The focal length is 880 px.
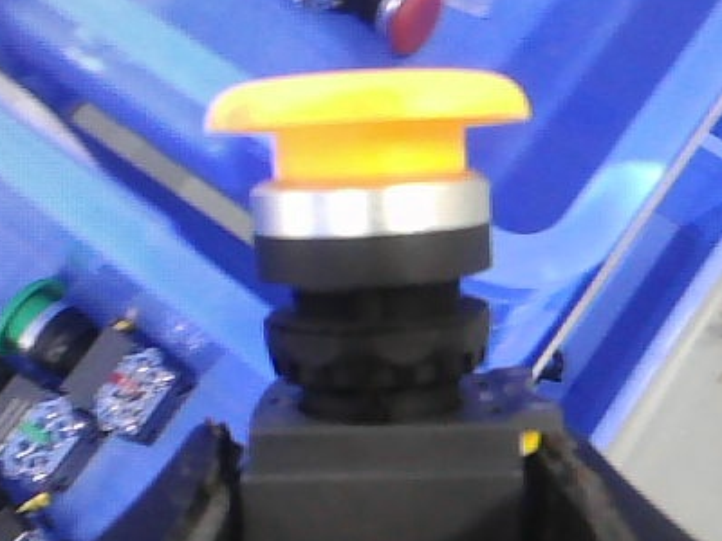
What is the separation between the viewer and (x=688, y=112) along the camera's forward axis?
24.4cm

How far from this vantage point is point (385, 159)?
0.324 ft

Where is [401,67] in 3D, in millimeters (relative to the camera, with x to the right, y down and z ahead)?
(20, -100, 438)

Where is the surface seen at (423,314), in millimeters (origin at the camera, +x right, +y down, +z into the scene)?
(7, 5, 105)

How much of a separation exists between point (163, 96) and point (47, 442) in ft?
0.53

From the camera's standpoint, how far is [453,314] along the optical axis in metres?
0.11

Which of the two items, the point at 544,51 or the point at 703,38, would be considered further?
the point at 544,51

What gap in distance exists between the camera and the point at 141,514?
0.09 metres

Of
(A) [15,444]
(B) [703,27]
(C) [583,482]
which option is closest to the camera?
(C) [583,482]

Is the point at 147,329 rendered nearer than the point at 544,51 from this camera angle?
Yes

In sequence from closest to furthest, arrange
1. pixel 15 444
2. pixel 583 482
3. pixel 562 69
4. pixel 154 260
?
1. pixel 583 482
2. pixel 154 260
3. pixel 15 444
4. pixel 562 69

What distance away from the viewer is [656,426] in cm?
109.3

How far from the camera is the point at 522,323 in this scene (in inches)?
11.58

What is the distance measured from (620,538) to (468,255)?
0.04m

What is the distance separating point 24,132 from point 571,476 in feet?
0.66

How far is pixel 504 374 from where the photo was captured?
122 millimetres

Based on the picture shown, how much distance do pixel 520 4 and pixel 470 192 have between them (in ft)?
1.23

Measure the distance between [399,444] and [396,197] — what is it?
0.03m

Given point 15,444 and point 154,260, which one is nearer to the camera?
point 154,260

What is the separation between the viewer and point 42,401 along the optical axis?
358 mm

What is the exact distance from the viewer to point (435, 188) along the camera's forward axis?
0.10 metres

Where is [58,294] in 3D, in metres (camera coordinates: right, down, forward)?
(-0.128, 0.010, 0.380)
